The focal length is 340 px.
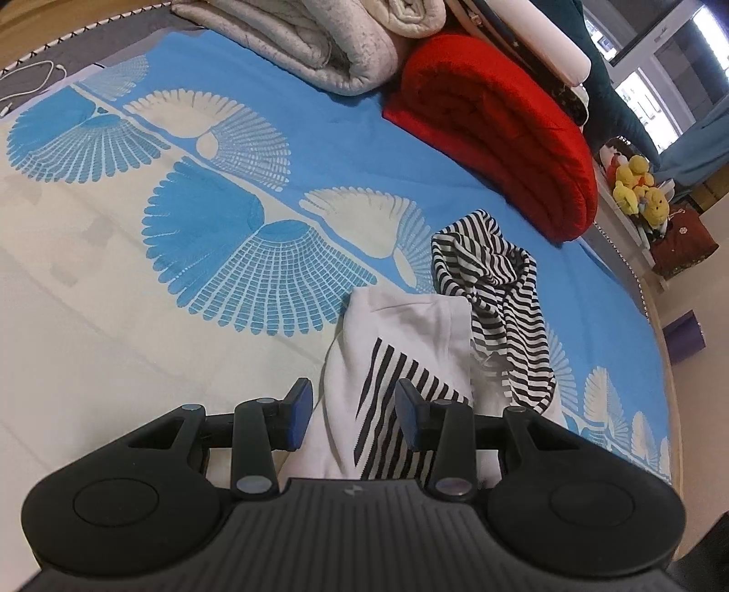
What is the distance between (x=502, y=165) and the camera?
0.629 m

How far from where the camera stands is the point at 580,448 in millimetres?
64

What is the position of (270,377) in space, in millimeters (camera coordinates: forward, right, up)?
(276, -74, -62)

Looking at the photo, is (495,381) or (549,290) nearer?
(495,381)

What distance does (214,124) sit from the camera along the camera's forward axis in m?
0.377

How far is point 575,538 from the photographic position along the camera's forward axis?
0.038 metres

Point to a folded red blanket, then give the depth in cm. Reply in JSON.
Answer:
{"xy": [501, 132], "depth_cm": 55.5}

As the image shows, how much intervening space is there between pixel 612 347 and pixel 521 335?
449 mm

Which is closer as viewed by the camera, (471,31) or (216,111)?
(216,111)

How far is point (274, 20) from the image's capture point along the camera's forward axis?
0.467 meters

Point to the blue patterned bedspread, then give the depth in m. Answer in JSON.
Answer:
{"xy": [227, 237], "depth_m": 0.314}

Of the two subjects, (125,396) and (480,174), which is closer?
(125,396)

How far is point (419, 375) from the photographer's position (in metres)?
0.341

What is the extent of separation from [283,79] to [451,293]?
480 mm

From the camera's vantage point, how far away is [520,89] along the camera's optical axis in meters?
0.485

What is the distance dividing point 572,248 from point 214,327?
36.30 inches

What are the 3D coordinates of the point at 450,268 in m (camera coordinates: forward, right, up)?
(0.458, 0.130, 0.051)

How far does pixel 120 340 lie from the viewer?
22.4 centimetres

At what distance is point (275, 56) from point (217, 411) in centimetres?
62.6
